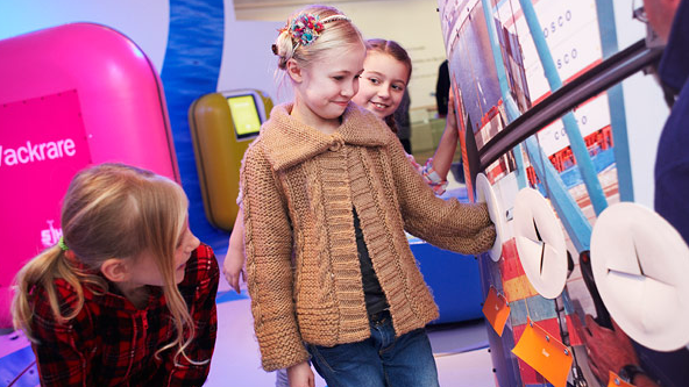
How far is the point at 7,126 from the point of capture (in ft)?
9.62

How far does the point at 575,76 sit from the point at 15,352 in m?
3.08

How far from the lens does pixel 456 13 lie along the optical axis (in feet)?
3.88

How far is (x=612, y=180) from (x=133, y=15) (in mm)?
4805

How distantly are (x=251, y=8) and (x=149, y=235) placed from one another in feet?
24.6

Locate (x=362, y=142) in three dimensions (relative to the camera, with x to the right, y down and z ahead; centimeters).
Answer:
(4, -11, 126)

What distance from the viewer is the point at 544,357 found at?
1040mm

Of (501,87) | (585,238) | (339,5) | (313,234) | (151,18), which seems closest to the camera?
(585,238)

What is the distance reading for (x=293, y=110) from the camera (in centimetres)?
133

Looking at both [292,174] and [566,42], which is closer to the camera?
[566,42]

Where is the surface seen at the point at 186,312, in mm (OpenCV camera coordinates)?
(-334, 252, 1290)

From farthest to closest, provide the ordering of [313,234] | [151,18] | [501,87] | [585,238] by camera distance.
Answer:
[151,18] > [313,234] > [501,87] > [585,238]

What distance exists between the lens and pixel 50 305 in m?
1.17

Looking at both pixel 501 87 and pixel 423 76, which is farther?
pixel 423 76

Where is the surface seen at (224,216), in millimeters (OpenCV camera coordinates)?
(-1053, 203, 5318)

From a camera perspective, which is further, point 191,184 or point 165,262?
point 191,184

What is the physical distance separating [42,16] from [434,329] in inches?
141

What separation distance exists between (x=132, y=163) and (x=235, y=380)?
1159 mm

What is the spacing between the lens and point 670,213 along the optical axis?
644 mm

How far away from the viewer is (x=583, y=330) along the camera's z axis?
891 mm

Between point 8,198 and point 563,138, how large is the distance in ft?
9.36

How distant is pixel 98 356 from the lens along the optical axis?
1.26 meters

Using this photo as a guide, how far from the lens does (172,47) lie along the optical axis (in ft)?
17.0
